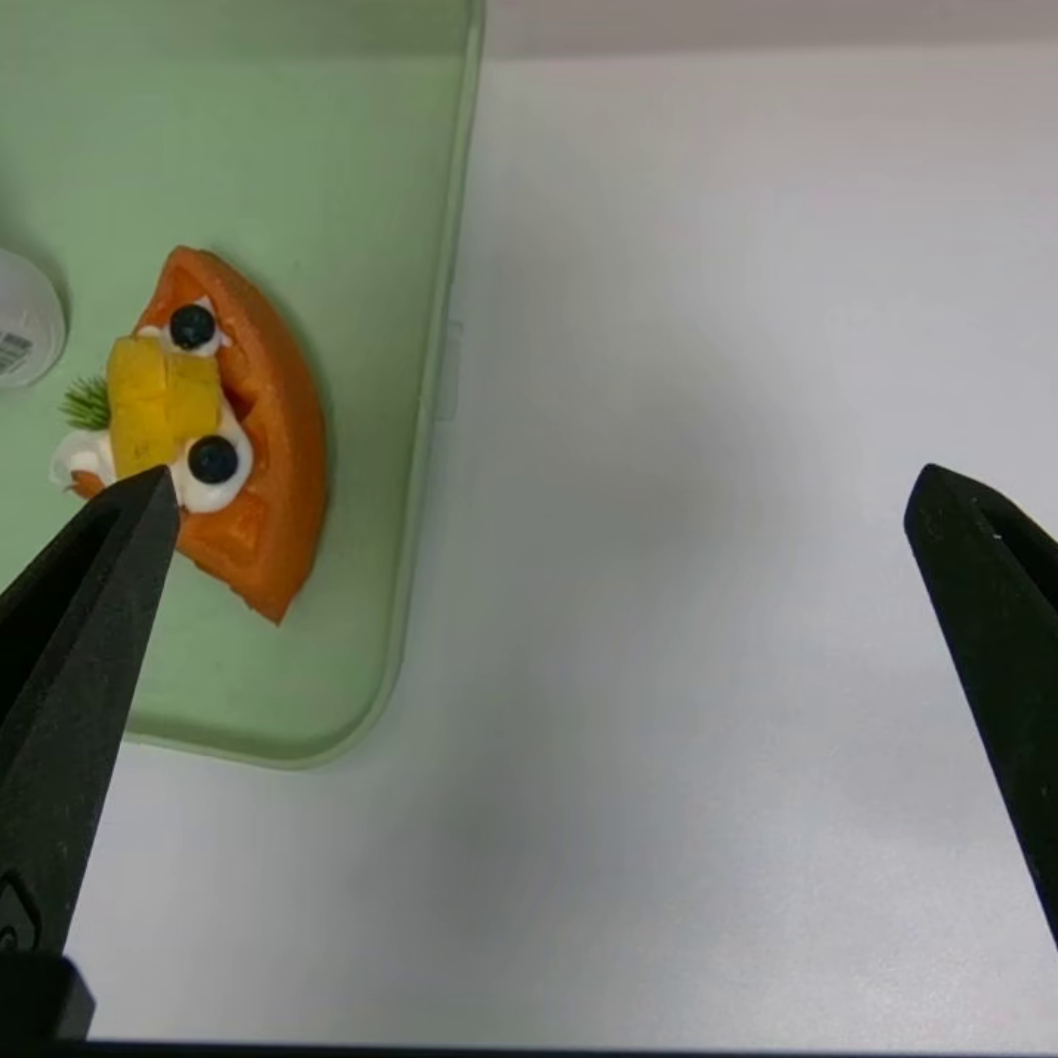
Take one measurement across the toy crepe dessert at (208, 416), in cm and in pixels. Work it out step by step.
Real size ≈ 7.0 cm
Edge pixels: (111, 353), (326, 492)
Size in the image = √((326 − 111)² + (492 − 353)²) = 256 px
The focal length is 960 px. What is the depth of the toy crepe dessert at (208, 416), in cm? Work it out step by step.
Distance from the camera = focal length × real size / size in the image = 960 × 7.0 / 256 = 26.2 cm
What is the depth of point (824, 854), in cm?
25.5
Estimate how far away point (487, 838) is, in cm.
27.8
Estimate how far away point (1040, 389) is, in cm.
25.3
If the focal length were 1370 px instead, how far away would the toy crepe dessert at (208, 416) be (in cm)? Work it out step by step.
Distance from the camera = focal length × real size / size in the image = 1370 × 7.0 / 256 = 37.5 cm
